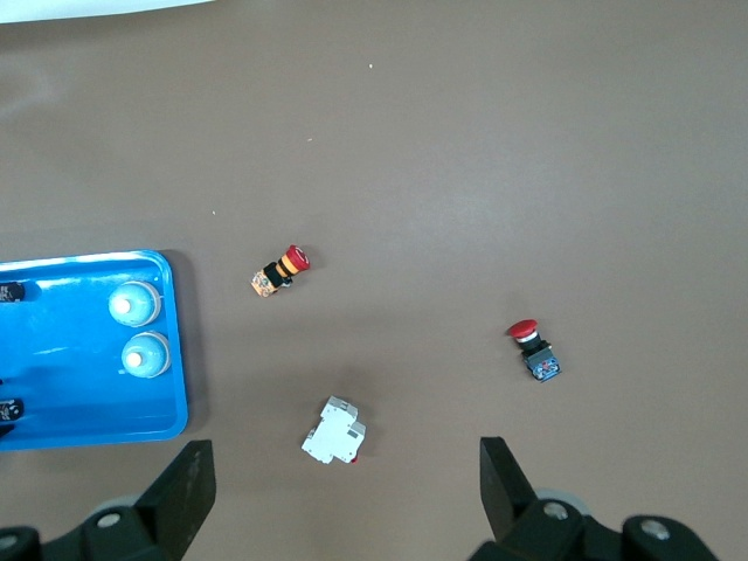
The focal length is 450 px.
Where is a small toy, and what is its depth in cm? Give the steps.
Location: (539, 357)
Opposite edges: (519, 321), (550, 377)
Apparent size = sqrt((550 - 519)**2 + (377 - 321)**2) = 64 px
Actual size ~ 8.4 cm
Depth = focal length * actual size / apparent size = 450 * 8.4 / 64 = 59.1 cm
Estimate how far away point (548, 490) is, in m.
0.628
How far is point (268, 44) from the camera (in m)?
0.611
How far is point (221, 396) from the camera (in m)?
0.644
